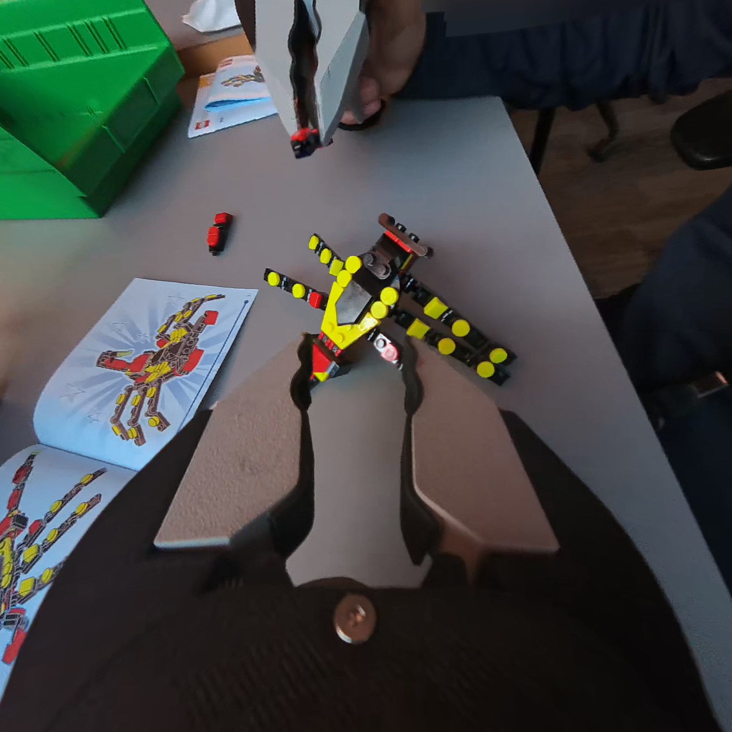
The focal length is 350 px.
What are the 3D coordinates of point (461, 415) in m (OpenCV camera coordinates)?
(0.024, 0.013, 0.092)

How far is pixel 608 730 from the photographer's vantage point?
0.133ft

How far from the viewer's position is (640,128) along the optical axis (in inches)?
52.06

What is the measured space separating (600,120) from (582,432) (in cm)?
172.5

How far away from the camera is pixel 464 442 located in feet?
0.28

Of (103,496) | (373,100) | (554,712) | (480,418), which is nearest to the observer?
(554,712)

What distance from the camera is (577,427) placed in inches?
6.61

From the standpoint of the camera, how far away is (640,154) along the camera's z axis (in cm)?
126.0

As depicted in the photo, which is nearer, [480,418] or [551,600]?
[551,600]

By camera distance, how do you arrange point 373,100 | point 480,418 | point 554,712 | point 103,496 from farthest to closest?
1. point 373,100
2. point 103,496
3. point 480,418
4. point 554,712

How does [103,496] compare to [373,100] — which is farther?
[373,100]

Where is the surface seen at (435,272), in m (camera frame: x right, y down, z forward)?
(0.044, -0.059, 0.227)

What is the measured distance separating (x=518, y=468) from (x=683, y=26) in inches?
15.51

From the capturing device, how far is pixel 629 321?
0.837 ft

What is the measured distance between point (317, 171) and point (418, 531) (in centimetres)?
30.5

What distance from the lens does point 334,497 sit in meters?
0.17

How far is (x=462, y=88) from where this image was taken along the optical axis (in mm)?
304

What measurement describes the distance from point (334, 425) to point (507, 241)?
160mm

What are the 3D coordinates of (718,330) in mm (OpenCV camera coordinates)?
(191, -19, 196)

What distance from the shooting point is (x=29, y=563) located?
0.16 meters

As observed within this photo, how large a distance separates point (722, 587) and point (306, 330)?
218 millimetres

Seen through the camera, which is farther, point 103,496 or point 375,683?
point 103,496

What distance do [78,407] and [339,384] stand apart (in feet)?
0.51
